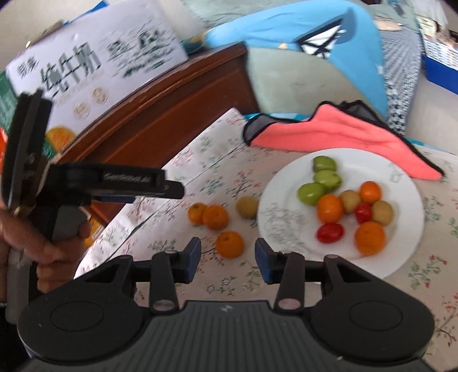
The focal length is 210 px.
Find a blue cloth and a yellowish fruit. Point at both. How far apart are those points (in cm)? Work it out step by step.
Blue cloth: pixel (304, 26), depth ≈ 27.0 cm
Yellowish fruit: pixel (247, 204), depth ≈ 26.5 cm
Offset across the image ≈ 32.6 cm
Depth offset = 27.0 - 26.5 = 0.5 cm
Distance = sqrt(offset across the image^2 + depth offset^2) = sqrt(32.6^2 + 0.5^2) = 32.6 cm
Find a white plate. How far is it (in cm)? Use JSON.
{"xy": [288, 224], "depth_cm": 23.6}
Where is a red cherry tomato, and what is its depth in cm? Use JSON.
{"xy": [329, 233], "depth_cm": 19.2}
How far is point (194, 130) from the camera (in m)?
0.419
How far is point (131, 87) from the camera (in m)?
0.338
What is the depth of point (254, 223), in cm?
26.3
